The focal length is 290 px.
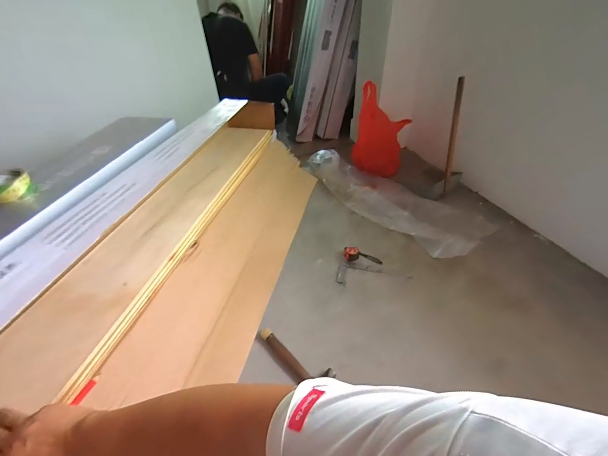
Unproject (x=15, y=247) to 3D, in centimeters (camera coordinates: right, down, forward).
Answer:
(-53.5, 3.7, 53.9)

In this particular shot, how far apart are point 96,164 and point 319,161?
1085 millimetres

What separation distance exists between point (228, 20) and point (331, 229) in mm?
1350

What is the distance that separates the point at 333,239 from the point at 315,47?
3.745ft

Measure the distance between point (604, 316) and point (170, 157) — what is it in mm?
1412

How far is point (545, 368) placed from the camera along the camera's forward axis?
1055mm

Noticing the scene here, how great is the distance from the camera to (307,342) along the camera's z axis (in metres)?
0.981

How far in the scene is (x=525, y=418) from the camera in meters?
0.179

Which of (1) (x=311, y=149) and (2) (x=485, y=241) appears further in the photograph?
(1) (x=311, y=149)

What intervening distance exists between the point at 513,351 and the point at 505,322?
0.113 metres

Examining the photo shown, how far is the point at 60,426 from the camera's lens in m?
0.379

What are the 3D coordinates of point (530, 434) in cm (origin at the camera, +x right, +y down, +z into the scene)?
(12.6, 11.4, 16.1)

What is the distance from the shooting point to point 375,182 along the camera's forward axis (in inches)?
66.61

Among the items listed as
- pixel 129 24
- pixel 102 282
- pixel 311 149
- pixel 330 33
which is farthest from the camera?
pixel 311 149

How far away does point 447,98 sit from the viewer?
153.7 cm

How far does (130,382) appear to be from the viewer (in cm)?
54.9

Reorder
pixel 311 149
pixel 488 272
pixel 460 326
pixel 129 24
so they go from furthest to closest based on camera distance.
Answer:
pixel 311 149 → pixel 460 326 → pixel 488 272 → pixel 129 24

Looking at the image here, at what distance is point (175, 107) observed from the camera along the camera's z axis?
1009 millimetres

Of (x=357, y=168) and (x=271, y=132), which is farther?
(x=357, y=168)

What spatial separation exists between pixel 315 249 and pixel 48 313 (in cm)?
87.7

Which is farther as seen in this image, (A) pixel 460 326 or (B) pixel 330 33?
(B) pixel 330 33

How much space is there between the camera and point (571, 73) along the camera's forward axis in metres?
0.521

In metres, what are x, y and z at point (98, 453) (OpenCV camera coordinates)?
(-0.252, 0.277, 0.357)
